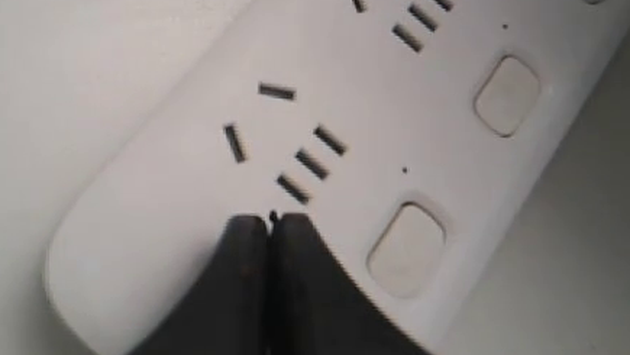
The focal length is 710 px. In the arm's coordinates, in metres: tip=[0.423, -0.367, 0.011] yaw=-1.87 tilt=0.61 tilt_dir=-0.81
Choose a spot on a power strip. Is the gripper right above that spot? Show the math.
Power strip: pixel (160, 244)
Where the gripper would land: (210, 282)
Gap right in the image ≈ -0.016 m
Gap up in the image ≈ 0.009 m
Image right, in the arm's axes = (cos(yaw), sin(yaw)) = (cos(-1.87), sin(-1.87)) = (-0.295, -0.956)
Image up, in the arm's axes = (-sin(yaw), cos(yaw)) = (0.956, -0.295)
Move = gap right × image right + gap up × image up = -0.016 × (-0.295, -0.956) + 0.009 × (0.956, -0.295) = (0.013, 0.013) m
New position = tip + move = (0.423, -0.367) + (0.013, 0.013) = (0.436, -0.354) m
Distance to move = √(0.013² + 0.013²) = 0.018 m
Lined up (within 0.02 m)? 0.018 < 0.02, so yes
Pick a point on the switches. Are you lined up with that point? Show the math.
Switches: pixel (403, 249)
Where the gripper would land: (210, 282)
Gap right in the image ≈ 0.033 m
Gap up in the image ≈ 0.008 m
Image right, in the arm's axes = (cos(yaw), sin(yaw)) = (cos(-1.87), sin(-1.87)) = (-0.295, -0.956)
Image up, in the arm's axes = (-sin(yaw), cos(yaw)) = (0.956, -0.295)
Move = gap right × image right + gap up × image up = 0.033 × (-0.295, -0.956) + 0.008 × (0.956, -0.295) = (-0.002, -0.034) m
New position = tip + move = (0.423, -0.367) + (-0.002, -0.034) = (0.421, -0.401) m
Distance to move = √((-0.002)² + (-0.034)²) = 0.034 m
Lined up (within 0.02 m)? 0.034 ≥ 0.02, so no
